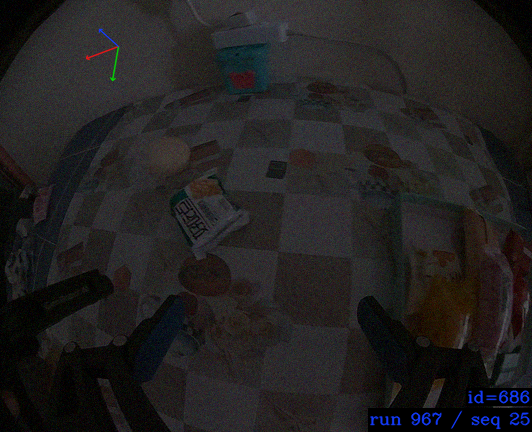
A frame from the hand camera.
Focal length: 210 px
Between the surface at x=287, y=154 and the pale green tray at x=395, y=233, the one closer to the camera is the pale green tray at x=395, y=233.
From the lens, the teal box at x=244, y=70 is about 25.9 cm away.
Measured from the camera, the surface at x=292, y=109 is 26.8 cm away.
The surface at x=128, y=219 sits 21.2 cm from the camera.
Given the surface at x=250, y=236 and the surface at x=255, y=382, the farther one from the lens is the surface at x=250, y=236.
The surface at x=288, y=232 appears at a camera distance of 18.3 cm.
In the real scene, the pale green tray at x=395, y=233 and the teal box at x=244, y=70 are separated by 29.8 cm, point to point.
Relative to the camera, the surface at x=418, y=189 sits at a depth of 19.0 cm.
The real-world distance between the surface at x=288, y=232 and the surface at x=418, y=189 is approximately 16.3 cm.
